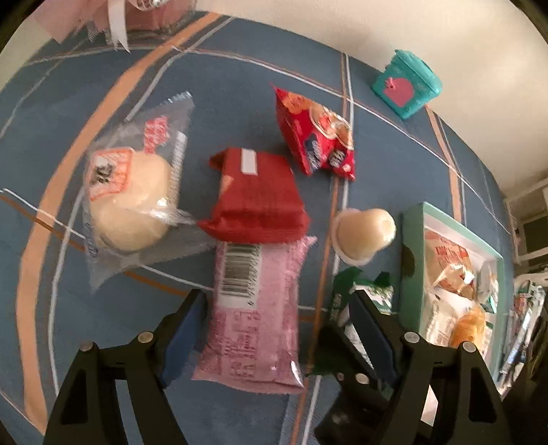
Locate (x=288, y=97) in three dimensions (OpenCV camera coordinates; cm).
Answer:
(1.0, -8.8, 13.7)

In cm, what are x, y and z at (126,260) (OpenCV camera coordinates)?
(-9.3, 2.2, 11.5)

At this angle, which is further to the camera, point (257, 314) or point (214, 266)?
point (214, 266)

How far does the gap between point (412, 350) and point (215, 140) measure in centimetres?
17.5

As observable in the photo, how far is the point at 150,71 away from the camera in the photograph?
0.527ft

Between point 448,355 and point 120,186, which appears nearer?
point 448,355

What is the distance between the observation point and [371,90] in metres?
0.258

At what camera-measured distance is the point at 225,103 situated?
171 millimetres

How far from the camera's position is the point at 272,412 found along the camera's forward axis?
0.111 m

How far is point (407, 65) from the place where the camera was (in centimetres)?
19.4

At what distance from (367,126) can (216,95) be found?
16.3 centimetres

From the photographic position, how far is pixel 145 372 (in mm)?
48

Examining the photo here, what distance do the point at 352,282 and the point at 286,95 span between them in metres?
0.135

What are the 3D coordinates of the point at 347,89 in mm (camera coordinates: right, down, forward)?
(92, -170, 233)

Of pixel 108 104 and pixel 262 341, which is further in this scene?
pixel 108 104

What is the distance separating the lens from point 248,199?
105 mm

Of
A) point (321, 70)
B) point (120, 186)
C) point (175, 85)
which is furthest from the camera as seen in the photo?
point (321, 70)

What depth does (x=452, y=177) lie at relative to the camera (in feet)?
0.842

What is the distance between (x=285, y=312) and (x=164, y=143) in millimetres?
104

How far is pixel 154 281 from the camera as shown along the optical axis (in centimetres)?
11.8

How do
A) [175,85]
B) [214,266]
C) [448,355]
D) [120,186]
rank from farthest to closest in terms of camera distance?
[175,85]
[214,266]
[120,186]
[448,355]

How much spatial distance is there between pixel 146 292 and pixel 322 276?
0.391 feet
